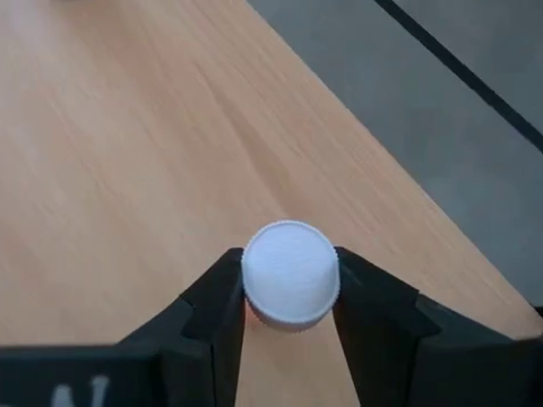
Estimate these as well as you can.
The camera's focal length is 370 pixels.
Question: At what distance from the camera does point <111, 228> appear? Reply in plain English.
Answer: Roughly 5.9 in.

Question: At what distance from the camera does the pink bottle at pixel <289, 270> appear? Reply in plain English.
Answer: Roughly 3.6 in.

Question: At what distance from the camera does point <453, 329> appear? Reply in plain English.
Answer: Roughly 2.5 in.

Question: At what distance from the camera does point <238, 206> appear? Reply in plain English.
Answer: Roughly 6.3 in.

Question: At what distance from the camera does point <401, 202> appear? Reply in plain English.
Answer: Roughly 6.8 in.

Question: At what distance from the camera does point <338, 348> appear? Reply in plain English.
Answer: Roughly 5.8 in.

